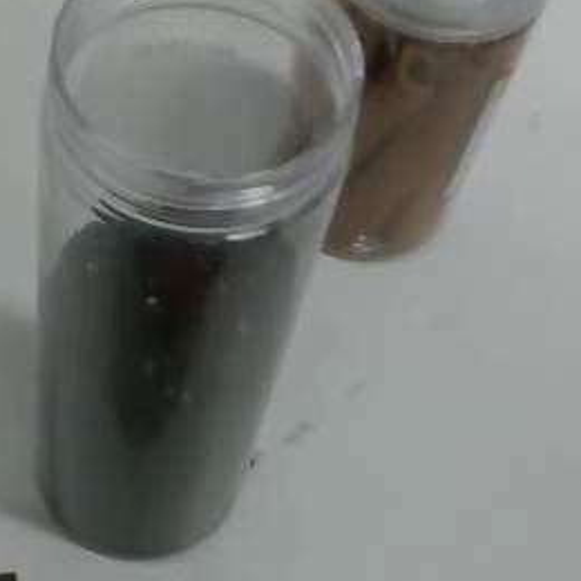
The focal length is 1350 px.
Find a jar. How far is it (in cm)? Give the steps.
Position in the image: (204, 68)
Edges: (41, 233), (306, 270)
Apparent span = √((306 - 41)² + (270 - 233)²) = 268 px
Actual span ≈ 5.8 cm
Depth = focal length · actual span / apparent span = 1350 · 5.8 / 268 = 29.2 cm
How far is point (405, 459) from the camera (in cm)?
42.4
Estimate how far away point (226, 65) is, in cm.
27.5
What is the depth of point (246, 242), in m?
0.27
